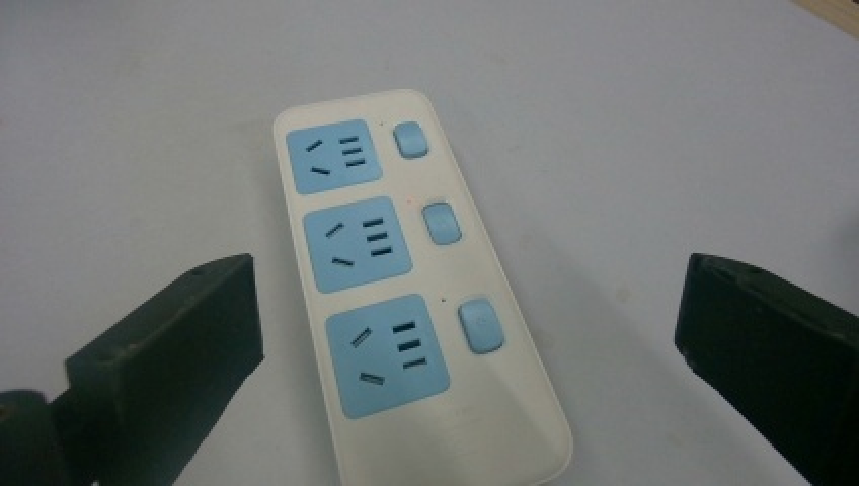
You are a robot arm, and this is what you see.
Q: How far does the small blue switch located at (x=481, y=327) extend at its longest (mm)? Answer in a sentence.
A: The actual length of the small blue switch located at (x=481, y=327) is close to 18mm.
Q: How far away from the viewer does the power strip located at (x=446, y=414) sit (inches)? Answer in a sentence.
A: The power strip located at (x=446, y=414) lies at roughly 5.3in from the camera.
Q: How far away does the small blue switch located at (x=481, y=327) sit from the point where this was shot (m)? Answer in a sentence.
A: The small blue switch located at (x=481, y=327) sits 0.146m from the camera.
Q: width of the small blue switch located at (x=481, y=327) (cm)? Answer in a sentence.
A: To grasp the small blue switch located at (x=481, y=327), the gripper must open about 1.2cm.
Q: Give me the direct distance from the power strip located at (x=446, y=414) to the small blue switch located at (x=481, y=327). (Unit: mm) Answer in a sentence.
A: The straight-line distance between the power strip located at (x=446, y=414) and the small blue switch located at (x=481, y=327) is 30mm.
